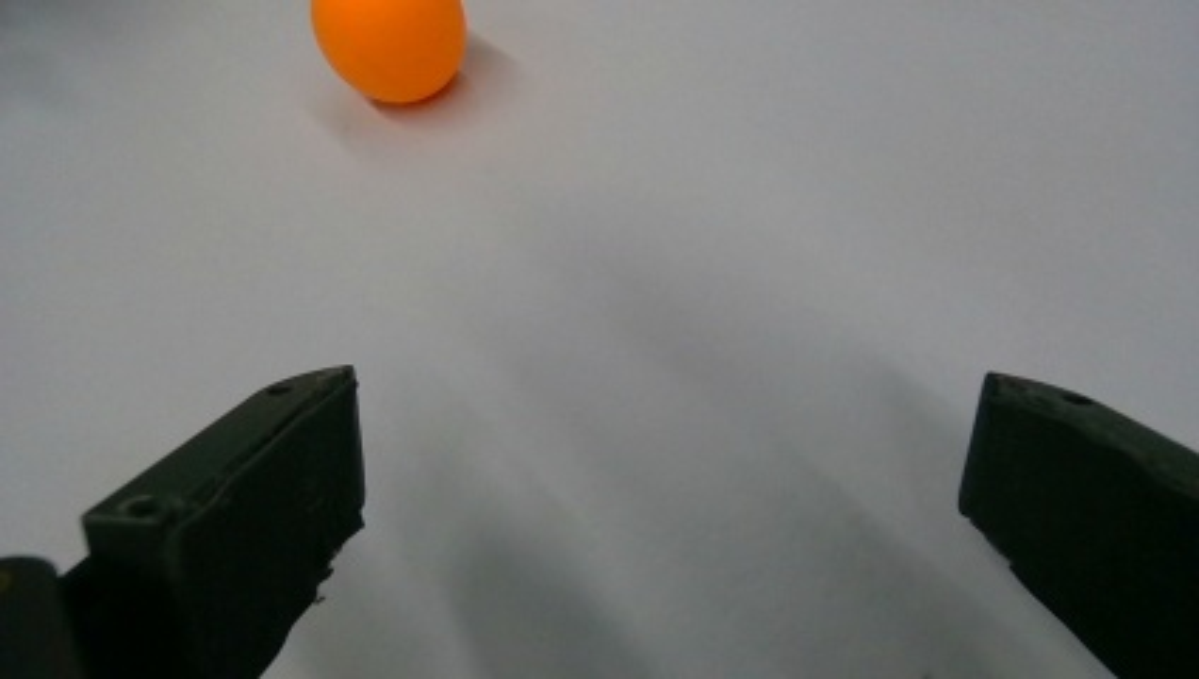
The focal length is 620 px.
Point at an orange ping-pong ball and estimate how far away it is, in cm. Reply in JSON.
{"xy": [394, 41], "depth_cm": 15.5}
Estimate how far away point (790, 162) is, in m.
0.158
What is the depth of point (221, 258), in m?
0.153
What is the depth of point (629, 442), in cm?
12.1
